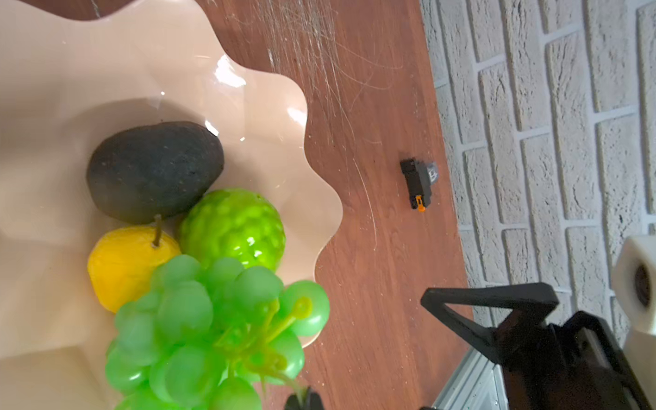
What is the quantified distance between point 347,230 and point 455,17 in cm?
43.0

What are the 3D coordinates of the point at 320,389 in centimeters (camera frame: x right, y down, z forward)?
(-1.0, 19.4, 33.8)

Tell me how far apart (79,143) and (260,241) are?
0.12 metres

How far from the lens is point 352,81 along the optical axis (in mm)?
420

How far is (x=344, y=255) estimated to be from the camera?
384mm

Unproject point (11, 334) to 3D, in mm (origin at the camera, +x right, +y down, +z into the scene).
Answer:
(-155, 59, 138)

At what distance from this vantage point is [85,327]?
17.3 centimetres

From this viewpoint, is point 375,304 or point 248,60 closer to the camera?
point 248,60

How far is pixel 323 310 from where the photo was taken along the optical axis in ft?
0.39

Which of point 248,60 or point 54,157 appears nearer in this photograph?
point 54,157

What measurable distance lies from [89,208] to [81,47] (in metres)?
0.09

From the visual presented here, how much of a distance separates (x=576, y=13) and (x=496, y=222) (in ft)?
1.05

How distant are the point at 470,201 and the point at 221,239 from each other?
1.885 feet

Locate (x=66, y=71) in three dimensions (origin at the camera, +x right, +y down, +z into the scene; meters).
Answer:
(-0.150, -0.071, 0.174)

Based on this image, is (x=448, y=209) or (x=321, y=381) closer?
(x=321, y=381)

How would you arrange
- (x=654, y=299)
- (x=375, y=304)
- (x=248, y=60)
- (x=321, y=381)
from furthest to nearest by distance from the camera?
1. (x=375, y=304)
2. (x=321, y=381)
3. (x=248, y=60)
4. (x=654, y=299)

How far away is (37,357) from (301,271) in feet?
0.56

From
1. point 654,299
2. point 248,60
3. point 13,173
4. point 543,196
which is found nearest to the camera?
point 654,299

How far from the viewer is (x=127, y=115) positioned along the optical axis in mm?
203

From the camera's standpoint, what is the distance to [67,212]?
177 mm

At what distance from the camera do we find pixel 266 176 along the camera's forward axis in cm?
27.9

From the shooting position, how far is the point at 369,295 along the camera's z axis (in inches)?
16.27

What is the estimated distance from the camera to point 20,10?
14.6cm
